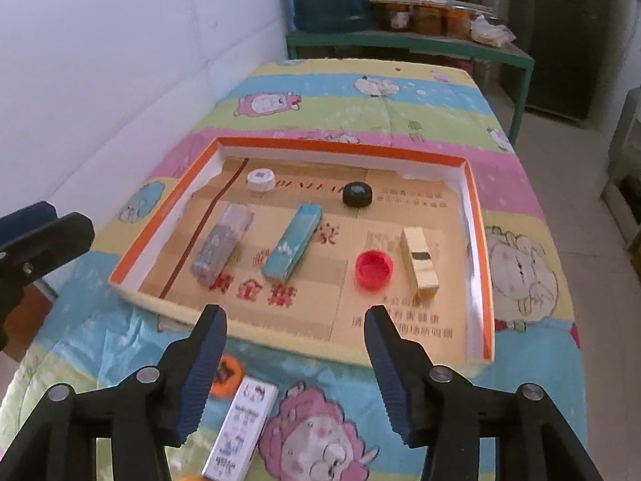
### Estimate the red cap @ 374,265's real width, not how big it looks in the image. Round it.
3 centimetres

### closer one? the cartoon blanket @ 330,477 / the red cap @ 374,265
the cartoon blanket

